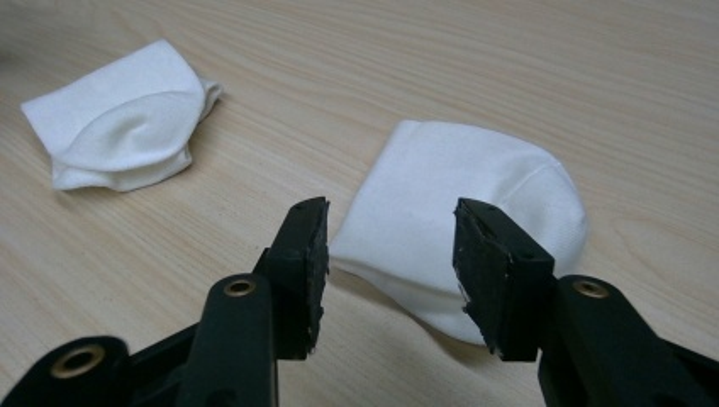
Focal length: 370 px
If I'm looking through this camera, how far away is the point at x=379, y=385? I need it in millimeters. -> 126 millimeters
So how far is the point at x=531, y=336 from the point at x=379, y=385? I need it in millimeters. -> 69 millimeters
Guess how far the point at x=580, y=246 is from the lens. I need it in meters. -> 0.13 meters
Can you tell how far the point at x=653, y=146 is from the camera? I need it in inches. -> 8 inches
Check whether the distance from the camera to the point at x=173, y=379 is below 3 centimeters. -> no
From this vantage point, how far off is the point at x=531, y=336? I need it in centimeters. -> 7 centimeters
